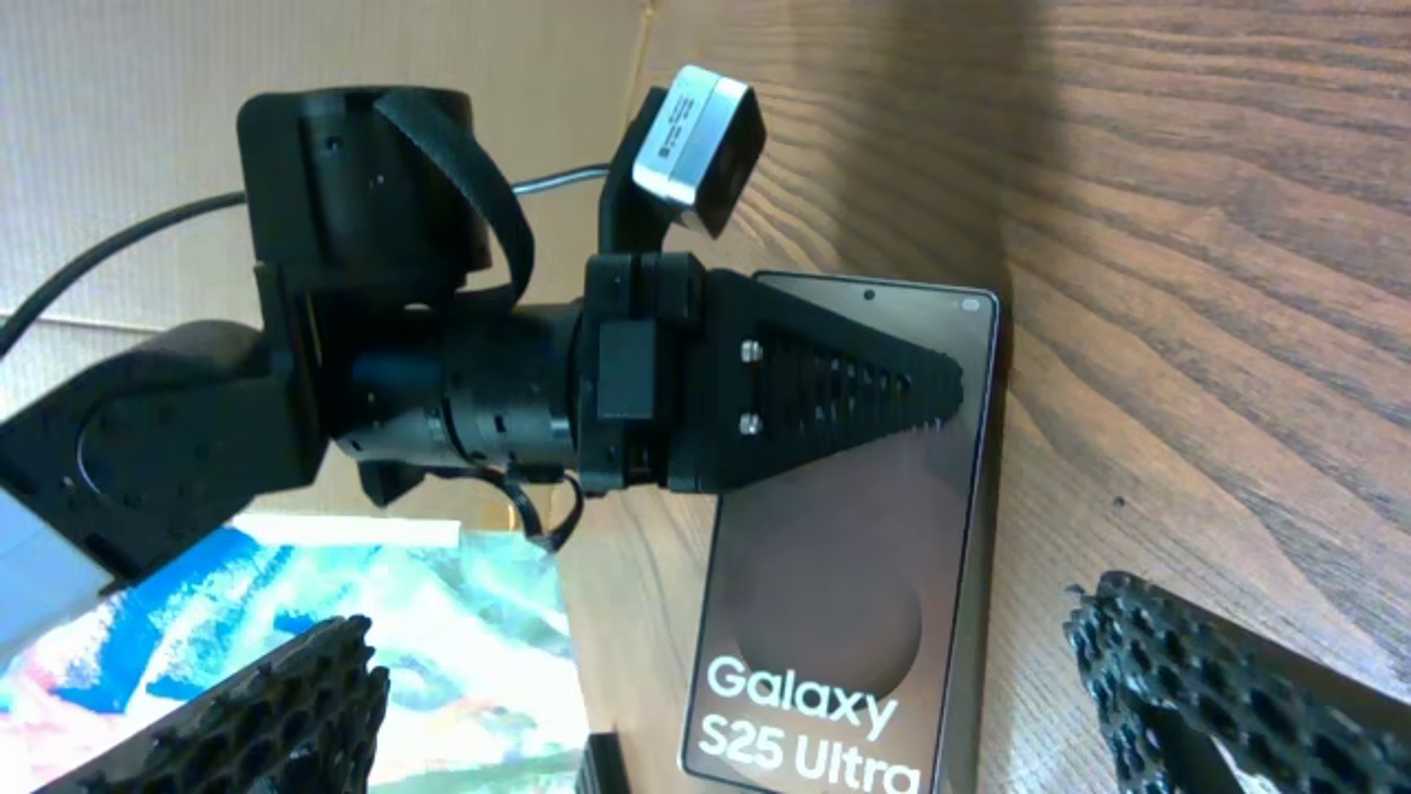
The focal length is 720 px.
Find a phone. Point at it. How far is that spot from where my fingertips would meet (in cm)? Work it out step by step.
Where the fingertips would meet: at (697, 656), depth ≈ 9.5 cm
Phone: at (841, 647), depth ≈ 21.7 cm
Forward = object depth - fingertip depth = 21.7 - 9.5 = 12.2 cm
Right of the fingertips ≈ 4.3 cm
Down from the fingertips ≈ 4.2 cm
Total distance = sqrt(forward^2 + right^2 + down^2) = sqrt(12.2^2 + 4.3^2 + 4.2^2) = 13.6 cm
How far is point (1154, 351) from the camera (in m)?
0.170
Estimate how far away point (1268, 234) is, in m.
0.149
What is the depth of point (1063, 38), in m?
0.205
